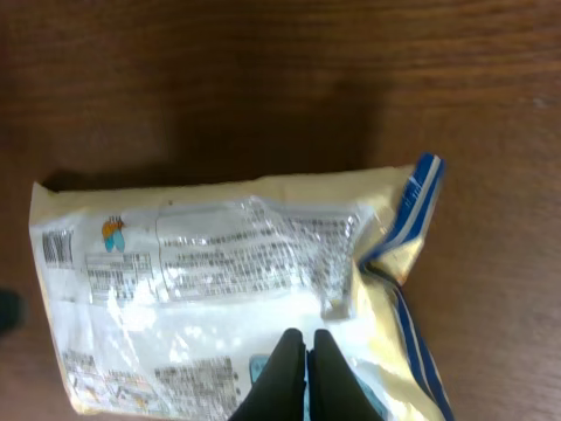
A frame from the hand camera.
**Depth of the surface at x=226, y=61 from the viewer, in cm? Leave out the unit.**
17.0

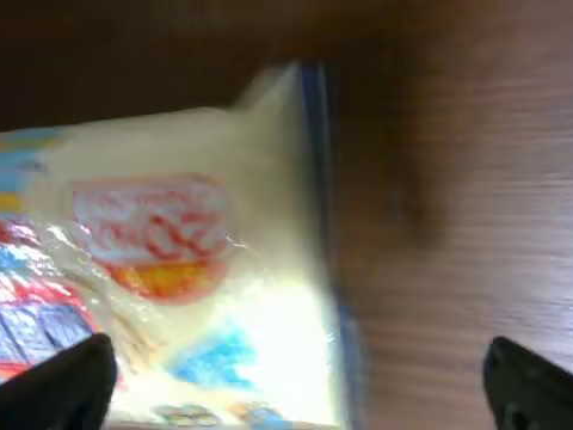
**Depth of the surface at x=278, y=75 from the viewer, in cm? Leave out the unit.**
10.6

